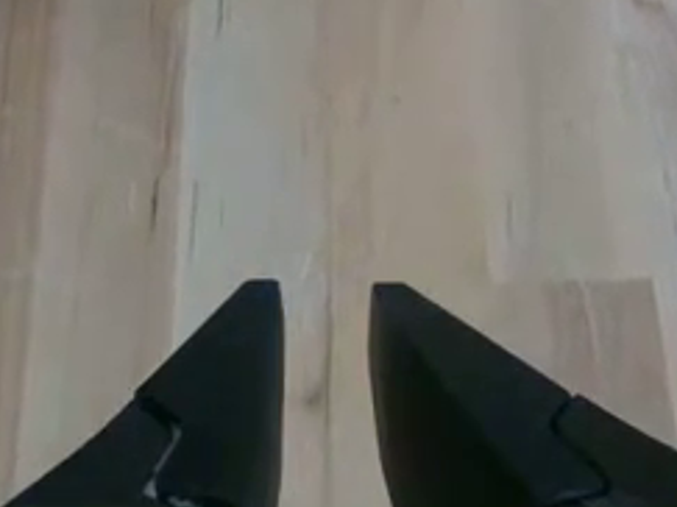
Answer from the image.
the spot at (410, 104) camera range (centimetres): 27.6
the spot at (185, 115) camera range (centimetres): 28.2
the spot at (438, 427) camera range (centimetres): 8.1
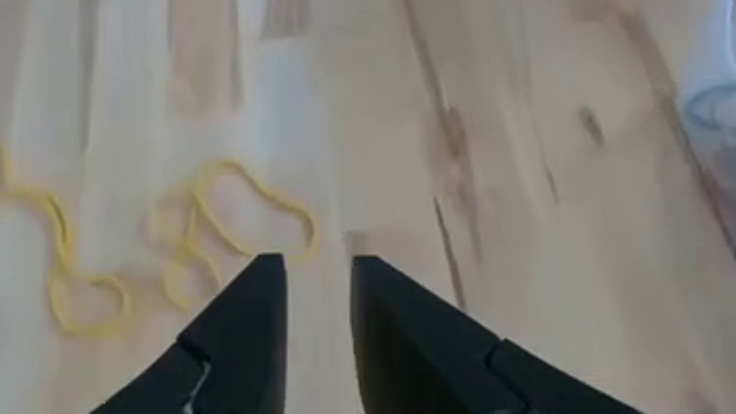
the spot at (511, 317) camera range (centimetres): 30.0
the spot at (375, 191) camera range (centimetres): 33.0
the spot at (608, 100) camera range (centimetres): 35.7
